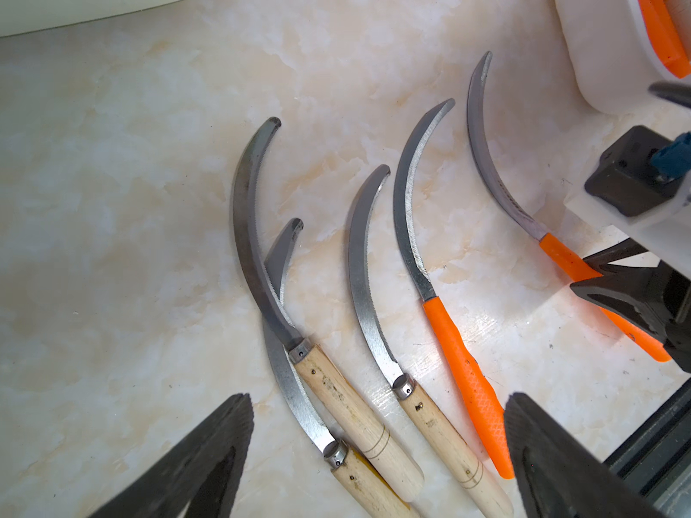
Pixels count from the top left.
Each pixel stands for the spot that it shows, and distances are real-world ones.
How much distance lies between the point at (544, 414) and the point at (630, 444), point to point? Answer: 30.8cm
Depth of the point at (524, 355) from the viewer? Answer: 24.5cm
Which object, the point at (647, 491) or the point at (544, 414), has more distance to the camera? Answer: the point at (647, 491)
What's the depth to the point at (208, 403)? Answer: 21.7cm
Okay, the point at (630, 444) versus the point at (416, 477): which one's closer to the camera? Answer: the point at (416, 477)
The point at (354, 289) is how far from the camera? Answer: 22.4cm
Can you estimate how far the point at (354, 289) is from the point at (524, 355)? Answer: 16.4cm
